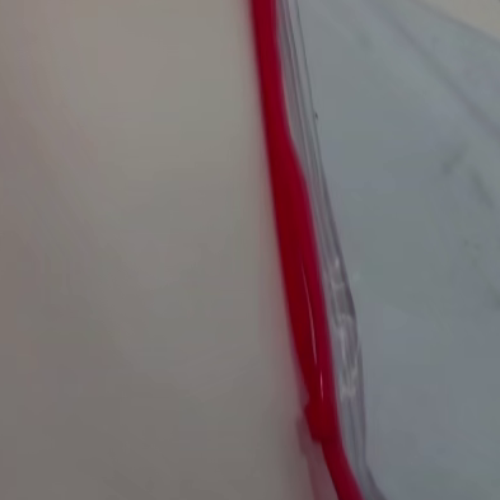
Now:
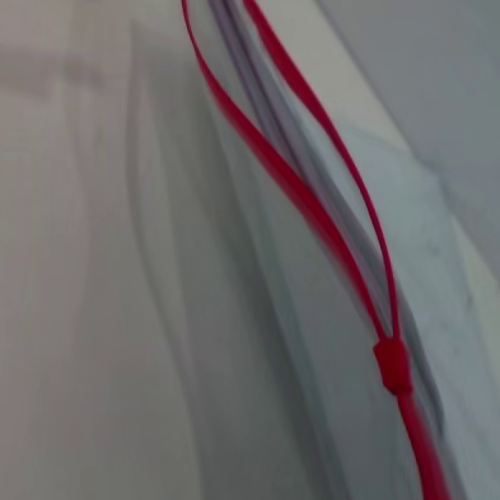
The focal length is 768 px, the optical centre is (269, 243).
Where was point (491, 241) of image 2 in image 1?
out of view
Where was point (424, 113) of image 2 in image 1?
out of view
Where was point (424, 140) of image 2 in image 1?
out of view
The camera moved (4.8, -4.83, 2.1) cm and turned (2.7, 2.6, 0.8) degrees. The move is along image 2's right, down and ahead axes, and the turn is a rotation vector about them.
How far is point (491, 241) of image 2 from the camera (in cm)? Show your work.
Same point in image 1: out of view, so can't triangulate
Estimated depth ≈ 44.2 cm
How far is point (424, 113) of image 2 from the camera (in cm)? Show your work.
Same point in image 1: out of view, so can't triangulate
Estimated depth ≈ 45.5 cm
